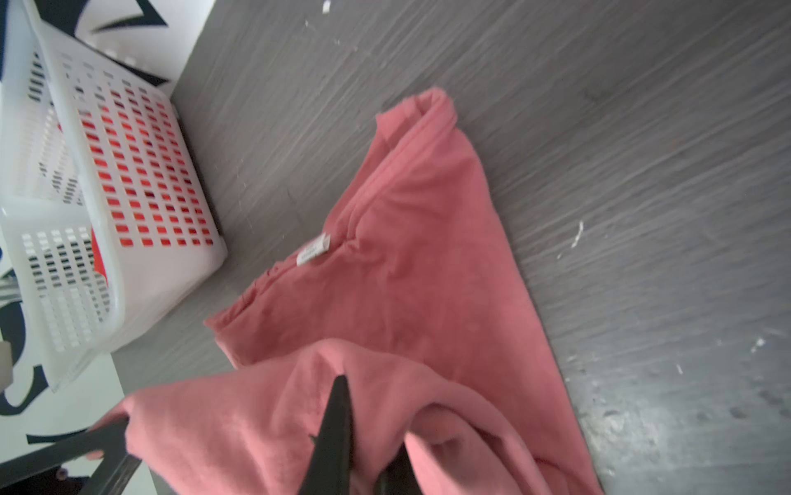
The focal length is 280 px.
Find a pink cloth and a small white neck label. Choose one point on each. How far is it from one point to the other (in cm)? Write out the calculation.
Pink cloth: pixel (415, 289), depth ≈ 17.0 cm
Small white neck label: pixel (317, 248), depth ≈ 20.2 cm
Difference across the image ≈ 7.2 cm
Depth difference = 20.2 − 17.0 = 3.2 cm
Distance = √(difference across the image² + depth difference²) = √(7.2² + 3.2²) = 7.9 cm
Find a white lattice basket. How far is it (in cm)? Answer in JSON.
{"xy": [97, 169], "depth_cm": 20.7}
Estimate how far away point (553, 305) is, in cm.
14.4
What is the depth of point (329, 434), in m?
0.07
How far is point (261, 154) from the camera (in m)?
0.25
